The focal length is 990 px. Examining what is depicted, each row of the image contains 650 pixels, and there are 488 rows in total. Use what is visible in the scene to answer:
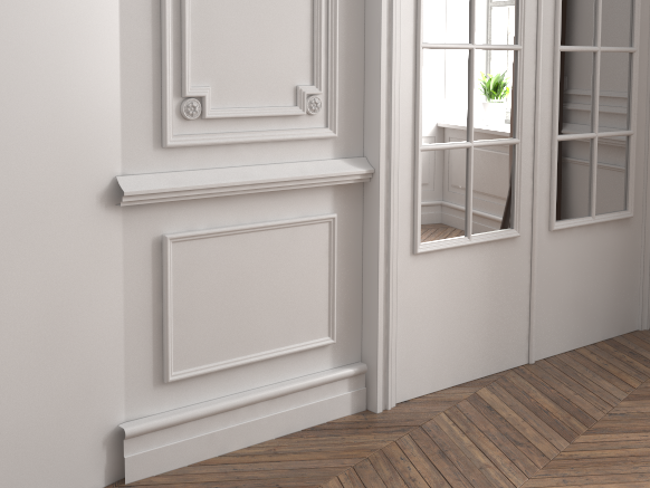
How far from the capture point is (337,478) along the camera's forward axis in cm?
275

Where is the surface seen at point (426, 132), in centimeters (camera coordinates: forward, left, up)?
(320, -33, 36)

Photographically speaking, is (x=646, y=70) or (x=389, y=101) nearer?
(x=389, y=101)

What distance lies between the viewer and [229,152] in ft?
9.22

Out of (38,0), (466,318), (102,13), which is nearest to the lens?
(38,0)

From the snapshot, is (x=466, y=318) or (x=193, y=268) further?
(x=466, y=318)

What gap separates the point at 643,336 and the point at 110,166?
2.42 meters

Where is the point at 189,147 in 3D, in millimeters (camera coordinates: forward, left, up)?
(2730, 371, 265)

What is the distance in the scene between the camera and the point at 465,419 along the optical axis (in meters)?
3.16

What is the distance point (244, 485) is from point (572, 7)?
2.07 meters

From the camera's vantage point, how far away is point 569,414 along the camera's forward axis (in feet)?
10.4

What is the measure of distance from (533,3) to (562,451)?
1.55 m

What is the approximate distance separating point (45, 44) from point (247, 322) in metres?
1.00

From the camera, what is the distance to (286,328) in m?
3.02

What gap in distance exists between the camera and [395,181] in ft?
10.3

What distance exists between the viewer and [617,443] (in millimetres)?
2946

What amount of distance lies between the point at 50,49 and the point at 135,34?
10.3 inches

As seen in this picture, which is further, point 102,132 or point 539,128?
point 539,128

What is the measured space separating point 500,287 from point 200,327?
121 cm

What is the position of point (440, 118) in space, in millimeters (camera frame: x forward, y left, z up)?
(3232, -383, 413)

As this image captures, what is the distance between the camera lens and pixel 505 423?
312cm

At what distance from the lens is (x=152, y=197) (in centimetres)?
263

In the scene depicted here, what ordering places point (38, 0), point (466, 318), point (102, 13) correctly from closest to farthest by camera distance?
point (38, 0) < point (102, 13) < point (466, 318)
